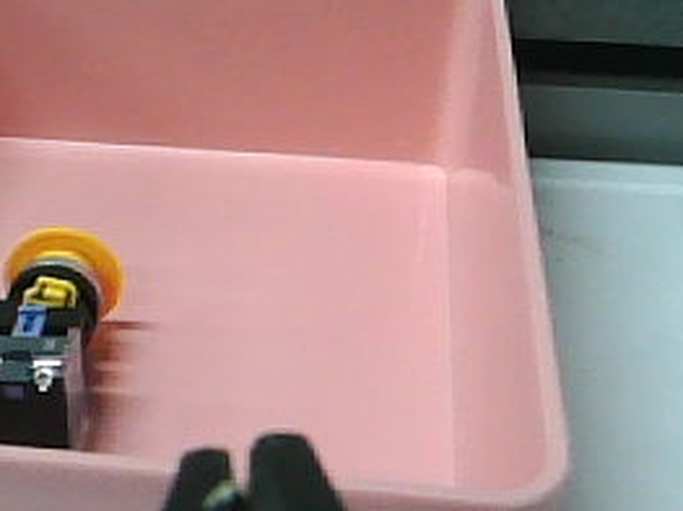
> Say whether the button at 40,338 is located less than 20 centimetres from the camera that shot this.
no
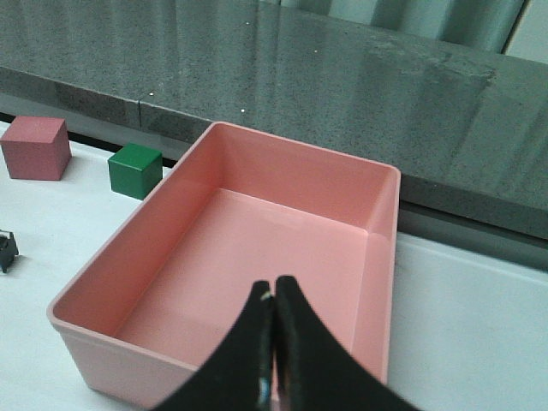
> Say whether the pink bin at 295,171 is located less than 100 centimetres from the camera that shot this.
yes
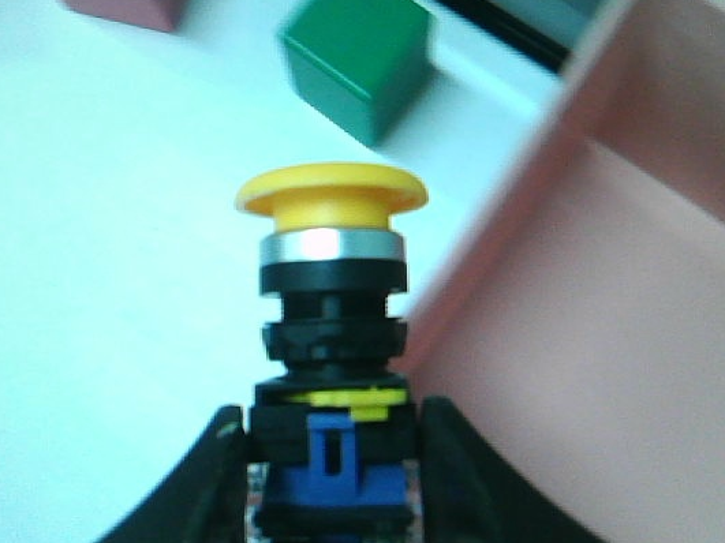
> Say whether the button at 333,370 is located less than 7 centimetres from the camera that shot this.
no
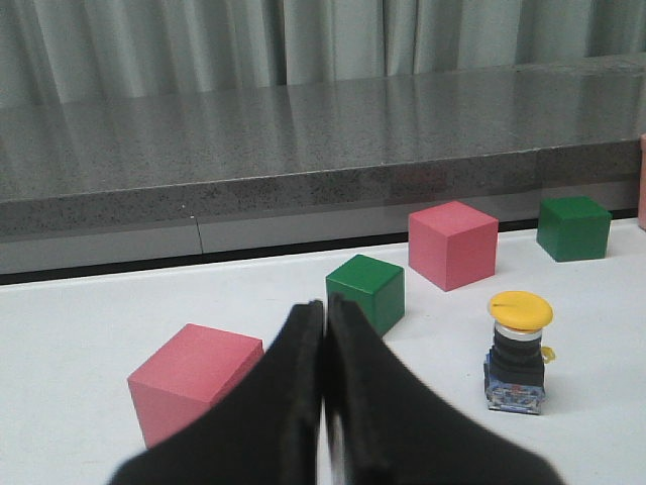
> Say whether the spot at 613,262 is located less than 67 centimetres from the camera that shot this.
yes
